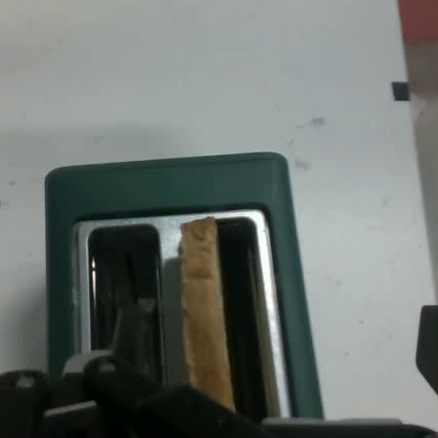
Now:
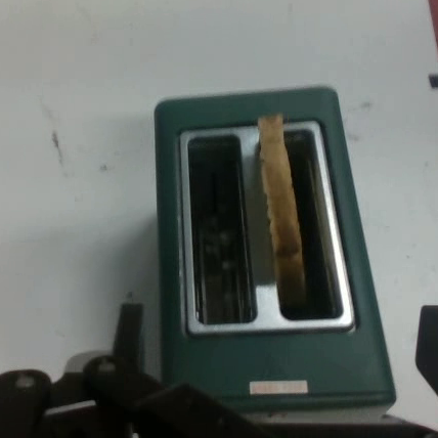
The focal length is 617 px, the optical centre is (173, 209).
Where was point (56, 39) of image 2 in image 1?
out of view
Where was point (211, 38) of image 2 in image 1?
[131, 27]
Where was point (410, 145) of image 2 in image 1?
[368, 174]
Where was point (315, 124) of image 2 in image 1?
[258, 211]
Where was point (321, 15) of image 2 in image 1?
[265, 0]
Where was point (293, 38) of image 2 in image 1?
[231, 29]
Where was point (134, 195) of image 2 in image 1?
[36, 240]
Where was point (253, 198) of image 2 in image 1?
[176, 324]
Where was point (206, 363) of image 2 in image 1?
out of view
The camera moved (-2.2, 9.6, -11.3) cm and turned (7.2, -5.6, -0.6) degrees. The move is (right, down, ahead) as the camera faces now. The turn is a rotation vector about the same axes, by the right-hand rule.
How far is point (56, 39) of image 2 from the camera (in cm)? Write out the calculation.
In image 1: out of view, so can't triangulate
Estimated depth ~ 69.4 cm
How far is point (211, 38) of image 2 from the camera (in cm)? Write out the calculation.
In image 1: (131, 27)
Lens distortion: small
With the camera's turn undone = (131, 27) rotated by (-7.2, 5.6, 0.6) degrees = (193, 109)
Parallax in y = 109 - 38 = 71 px
Pixels from centre = 109 - 209 = -100 px
Depth = (focal length * move down - pixels from centre * move ahead) / parallax = (617 * 9.6 - (-100) * (-11.3)) / 71 = (5923.2 - 1130) / 71 = 4793.2 / 71 = 67.5 cm
